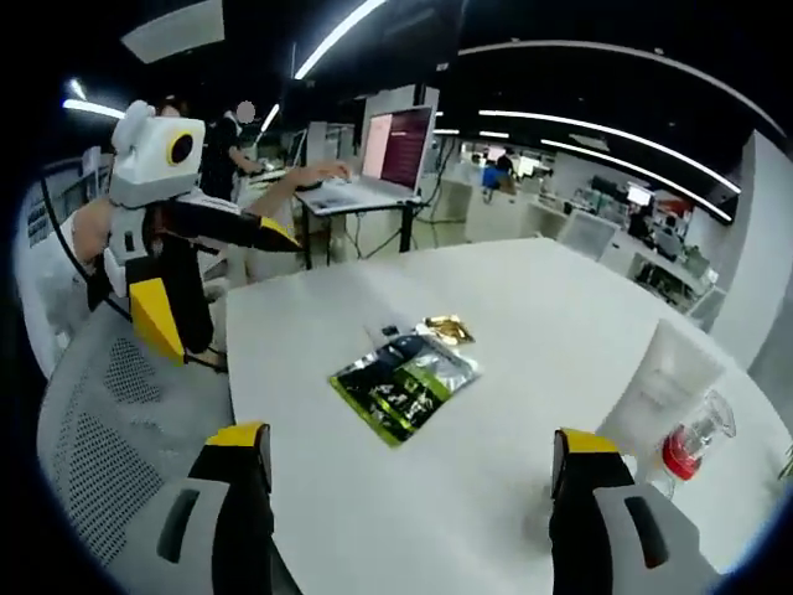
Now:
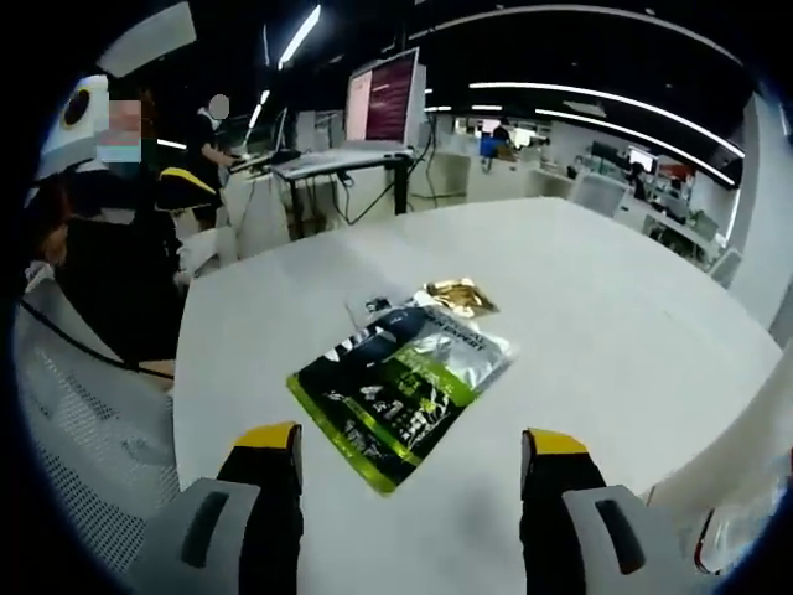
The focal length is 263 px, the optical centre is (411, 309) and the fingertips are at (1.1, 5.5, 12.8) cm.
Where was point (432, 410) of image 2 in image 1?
[425, 401]
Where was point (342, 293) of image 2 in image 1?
[360, 318]
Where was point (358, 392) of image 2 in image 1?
[378, 388]
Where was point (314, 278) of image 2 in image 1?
[337, 304]
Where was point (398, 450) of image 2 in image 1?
[403, 423]
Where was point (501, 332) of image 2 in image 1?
[473, 356]
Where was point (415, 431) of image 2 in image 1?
[414, 413]
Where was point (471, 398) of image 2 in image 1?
[449, 396]
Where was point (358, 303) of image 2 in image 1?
[374, 327]
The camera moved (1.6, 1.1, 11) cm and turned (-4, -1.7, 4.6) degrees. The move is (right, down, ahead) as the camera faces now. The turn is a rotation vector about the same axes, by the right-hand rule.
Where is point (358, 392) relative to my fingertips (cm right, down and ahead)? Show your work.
Same point in image 1: (378, 388)
Lens distortion: small
Without the rotation = (378, 388) rotated by (4, 1.7, -4.6) degrees = (392, 370)
Shift in x = 392 - 358 = 34 px
Pixels from centre = 392 - 411 = -19 px
Depth = (focal length · move right - pixels from centre · move ahead) / shift = (263 · 1.6 - (-19) · 11) / 34 = (420.8 - (-209)) / 34 = 629.8 / 34 = 18.5 cm
Right of the camera ≈ -3.9 cm
Down from the camera ≈ 6.2 cm
From the fingertips = (right, down, depth) - fingertips = (-3.9, 6.2, 18.5) - (1.1, 5.5, 12.8) = (-5.0, 0.7, 5.7) cm
Is that point where the fingertips would close? no
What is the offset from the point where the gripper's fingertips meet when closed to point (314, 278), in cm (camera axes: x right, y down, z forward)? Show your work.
Same point in image 1: (337, 304)
Lens distortion: too large to triangulate
Estimated depth ≈ 31.8 cm
Right of the camera ≈ -12.4 cm
Down from the camera ≈ -3.9 cm
From the fingertips = (right, down, depth) - fingertips = (-12.4, -3.9, 31.8) - (1.1, 5.5, 12.8) = (-13.5, -9.4, 19.0) cm
Is that point where the fingertips would close? no
